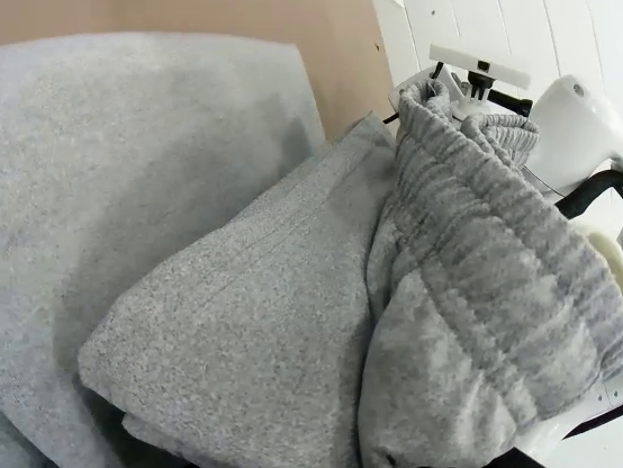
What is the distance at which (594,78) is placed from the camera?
1.282 metres

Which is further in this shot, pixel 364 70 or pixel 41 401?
pixel 364 70

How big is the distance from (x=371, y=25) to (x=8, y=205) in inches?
24.79

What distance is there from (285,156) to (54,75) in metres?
0.182

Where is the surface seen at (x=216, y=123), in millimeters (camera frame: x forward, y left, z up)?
(221, 54, 63)

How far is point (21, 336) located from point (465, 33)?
5.257 ft

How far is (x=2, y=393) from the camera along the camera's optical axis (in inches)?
3.82

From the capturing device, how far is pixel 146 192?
0.170m

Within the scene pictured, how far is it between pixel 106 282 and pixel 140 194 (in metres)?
0.043

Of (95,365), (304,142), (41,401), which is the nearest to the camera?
(95,365)

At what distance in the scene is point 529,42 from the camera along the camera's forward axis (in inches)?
51.18

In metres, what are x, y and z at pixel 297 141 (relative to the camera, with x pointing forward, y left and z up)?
(0.310, 0.011, 0.072)

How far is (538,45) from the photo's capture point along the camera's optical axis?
1.294 m

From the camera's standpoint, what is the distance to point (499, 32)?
1.293m

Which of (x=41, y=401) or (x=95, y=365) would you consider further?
(x=41, y=401)

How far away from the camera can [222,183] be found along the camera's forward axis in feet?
0.726

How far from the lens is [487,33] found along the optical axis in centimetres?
130.5

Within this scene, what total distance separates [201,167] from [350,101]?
0.925 feet

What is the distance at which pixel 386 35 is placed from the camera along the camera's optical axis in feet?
4.650

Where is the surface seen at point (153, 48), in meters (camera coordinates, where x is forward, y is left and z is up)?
(0.177, 0.078, 0.092)

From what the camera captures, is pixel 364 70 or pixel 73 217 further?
pixel 364 70

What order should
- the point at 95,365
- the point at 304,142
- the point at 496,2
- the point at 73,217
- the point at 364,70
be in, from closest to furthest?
the point at 95,365, the point at 73,217, the point at 304,142, the point at 364,70, the point at 496,2

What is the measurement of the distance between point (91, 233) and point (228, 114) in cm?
12.1
